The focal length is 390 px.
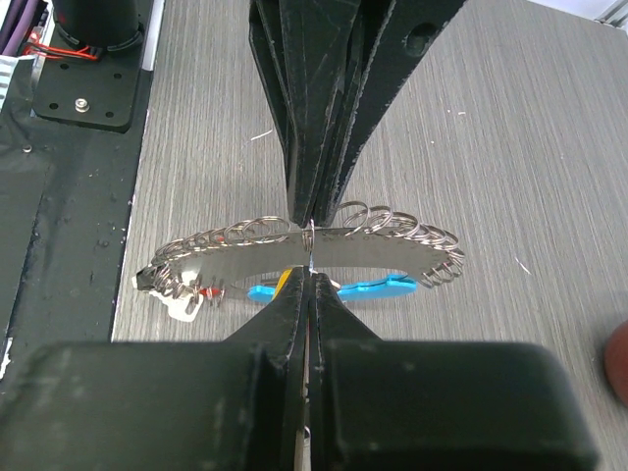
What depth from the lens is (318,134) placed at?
0.385 ft

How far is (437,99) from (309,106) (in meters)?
0.38

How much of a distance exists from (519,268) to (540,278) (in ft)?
0.09

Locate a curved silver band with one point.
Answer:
(393,246)

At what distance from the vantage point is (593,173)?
0.48m

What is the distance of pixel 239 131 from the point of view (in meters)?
0.35

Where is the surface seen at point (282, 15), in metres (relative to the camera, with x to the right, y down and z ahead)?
(-0.008, -0.052, 0.091)

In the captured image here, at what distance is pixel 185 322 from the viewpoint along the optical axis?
282 millimetres

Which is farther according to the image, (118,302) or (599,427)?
(599,427)

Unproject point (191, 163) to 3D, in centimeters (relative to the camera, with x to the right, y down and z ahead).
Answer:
(-10.5, -6.1, 32.7)

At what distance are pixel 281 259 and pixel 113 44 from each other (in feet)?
0.89

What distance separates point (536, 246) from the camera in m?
0.41

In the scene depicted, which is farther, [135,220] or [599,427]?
[599,427]

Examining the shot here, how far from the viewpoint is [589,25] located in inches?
23.63

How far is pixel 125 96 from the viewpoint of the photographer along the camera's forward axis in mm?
321

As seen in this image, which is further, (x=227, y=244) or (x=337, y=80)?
(x=227, y=244)

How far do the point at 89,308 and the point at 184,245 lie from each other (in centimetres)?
13.1

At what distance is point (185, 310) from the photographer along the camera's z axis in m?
0.28
